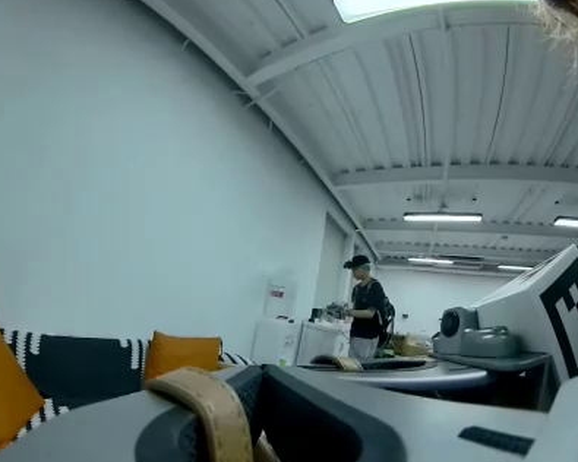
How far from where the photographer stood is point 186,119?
5.130ft

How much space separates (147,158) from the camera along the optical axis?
129.8 centimetres

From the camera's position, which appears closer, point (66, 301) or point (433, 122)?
point (66, 301)

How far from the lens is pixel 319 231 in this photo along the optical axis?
3.512 m

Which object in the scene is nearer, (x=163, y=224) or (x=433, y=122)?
(x=163, y=224)

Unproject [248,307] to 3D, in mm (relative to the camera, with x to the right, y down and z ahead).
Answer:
(-400, 762, 2076)

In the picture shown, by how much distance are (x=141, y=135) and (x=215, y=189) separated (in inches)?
28.55

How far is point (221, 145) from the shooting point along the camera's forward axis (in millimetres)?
1871

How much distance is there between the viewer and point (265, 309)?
7.310ft

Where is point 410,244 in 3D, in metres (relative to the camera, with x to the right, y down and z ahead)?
(2.975, 0.284, 5.169)

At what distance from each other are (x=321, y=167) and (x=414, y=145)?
48.37 inches

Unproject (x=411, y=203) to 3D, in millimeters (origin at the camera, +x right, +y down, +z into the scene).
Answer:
(2277, -536, 3941)

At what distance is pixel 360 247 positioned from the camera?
17.112ft

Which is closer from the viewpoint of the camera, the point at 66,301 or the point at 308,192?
the point at 66,301

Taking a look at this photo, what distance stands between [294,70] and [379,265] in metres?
5.115

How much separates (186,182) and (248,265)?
0.974 m

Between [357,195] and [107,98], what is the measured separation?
3.795 metres

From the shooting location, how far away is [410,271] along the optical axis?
5348 mm

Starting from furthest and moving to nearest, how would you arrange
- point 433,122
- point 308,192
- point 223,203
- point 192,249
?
point 308,192, point 433,122, point 223,203, point 192,249

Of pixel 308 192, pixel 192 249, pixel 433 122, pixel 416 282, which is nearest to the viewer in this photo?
pixel 192 249

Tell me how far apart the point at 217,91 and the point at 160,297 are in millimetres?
1832

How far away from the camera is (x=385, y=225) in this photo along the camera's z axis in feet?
15.460

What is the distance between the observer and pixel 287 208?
107.91 inches
